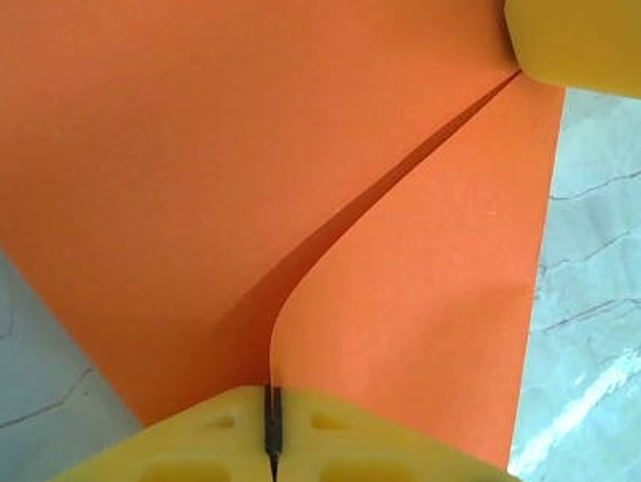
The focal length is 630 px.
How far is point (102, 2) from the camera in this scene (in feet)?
0.26

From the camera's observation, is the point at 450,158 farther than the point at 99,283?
Yes

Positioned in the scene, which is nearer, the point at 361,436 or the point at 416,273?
the point at 361,436

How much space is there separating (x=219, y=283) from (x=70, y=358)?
23 mm

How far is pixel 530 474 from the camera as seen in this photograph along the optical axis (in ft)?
0.40

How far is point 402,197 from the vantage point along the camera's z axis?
0.333 feet

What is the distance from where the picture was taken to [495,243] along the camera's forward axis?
4.37 inches

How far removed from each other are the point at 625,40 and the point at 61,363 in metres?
0.09

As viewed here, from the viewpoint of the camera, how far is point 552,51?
0.319 ft

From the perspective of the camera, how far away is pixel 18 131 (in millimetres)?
76

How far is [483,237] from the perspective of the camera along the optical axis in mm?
110

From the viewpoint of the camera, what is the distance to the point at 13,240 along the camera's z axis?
0.257ft

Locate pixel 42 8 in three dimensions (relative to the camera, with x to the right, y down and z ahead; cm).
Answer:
(-3.5, -3.0, 7.5)

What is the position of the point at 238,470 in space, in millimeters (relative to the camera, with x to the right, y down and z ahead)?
(-9, 25, 70)

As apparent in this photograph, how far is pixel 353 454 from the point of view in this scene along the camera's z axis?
7.3 centimetres

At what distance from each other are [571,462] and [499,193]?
5.6 cm

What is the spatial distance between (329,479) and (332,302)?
32 millimetres

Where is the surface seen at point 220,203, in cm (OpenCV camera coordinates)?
(-1.4, -0.5, 8.9)

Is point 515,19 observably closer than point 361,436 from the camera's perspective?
No

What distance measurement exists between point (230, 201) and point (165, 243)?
0.036 feet
